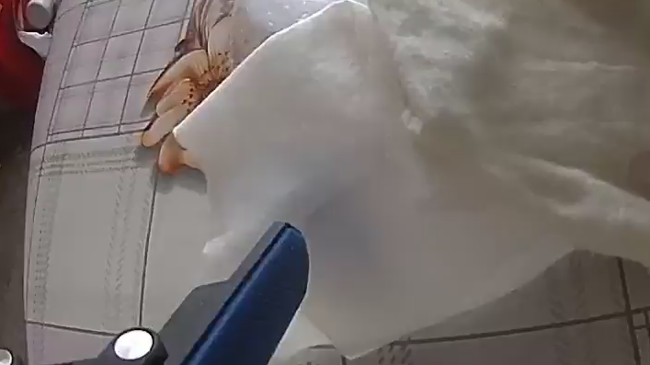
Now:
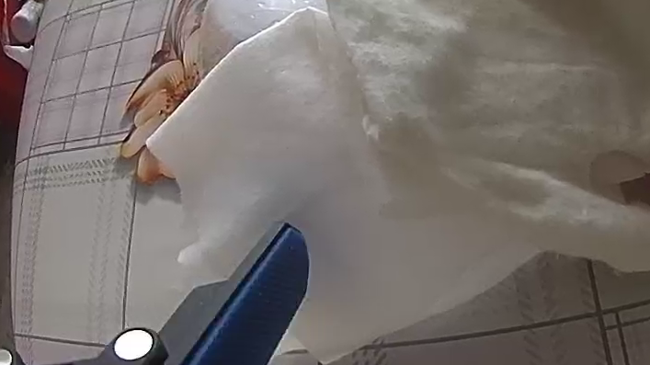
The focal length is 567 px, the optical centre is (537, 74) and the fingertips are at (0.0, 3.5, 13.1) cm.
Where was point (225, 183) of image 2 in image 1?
[255, 174]
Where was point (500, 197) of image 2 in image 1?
[539, 194]
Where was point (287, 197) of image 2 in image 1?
[319, 189]
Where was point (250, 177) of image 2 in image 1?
[282, 169]
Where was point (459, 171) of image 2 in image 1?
[499, 167]
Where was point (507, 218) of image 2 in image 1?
[544, 215]
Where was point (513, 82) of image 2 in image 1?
[553, 79]
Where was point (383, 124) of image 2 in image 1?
[425, 118]
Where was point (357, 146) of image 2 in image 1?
[394, 140]
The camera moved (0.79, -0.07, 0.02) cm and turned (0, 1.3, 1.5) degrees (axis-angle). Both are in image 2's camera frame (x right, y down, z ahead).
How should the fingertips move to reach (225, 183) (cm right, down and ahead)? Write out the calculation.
In image 1: (255, 174)
Lens distortion: too large to triangulate
Depth: about 15.3 cm
Right of the camera: about -9.6 cm
Down from the camera: about 3.3 cm
Offset = (right, down, depth) - fingertips = (-9.6, 3.3, 15.3) - (0.0, 3.5, 13.1) = (-9.6, -0.2, 2.2) cm
If I closed now, would that point be between the fingertips? no
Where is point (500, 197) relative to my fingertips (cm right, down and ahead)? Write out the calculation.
In image 1: (539, 194)
Lens distortion: small
Corrected for the turn = (539, 194) rotated by (0, -1.3, -1.5) degrees = (529, 194)
Shift in x = 529 - 500 = 29 px
Pixels from centre = 529 - 537 = -8 px
Depth = (focal length * move right - pixels from centre * move ahead) / shift = (567 * 0.79 - (-8) * 0.02) / 29 = (447.93 - (-0.16)) / 29 = 448.09 / 29 = 15.5 cm
Right of the camera = (x - centre x) * depth / focal length = (500 - 537) * 15.5 / 567 = -1.0 cm
Down from the camera = (y - centre y) * depth / focal length = (197 - 74) * 15.5 / 567 = 3.4 cm
Offset = (right, down, depth) - fingertips = (-1.0, 3.4, 15.5) - (0.0, 3.5, 13.1) = (-1.0, -0.1, 2.4) cm
If I closed now, would that point be between the fingertips? no
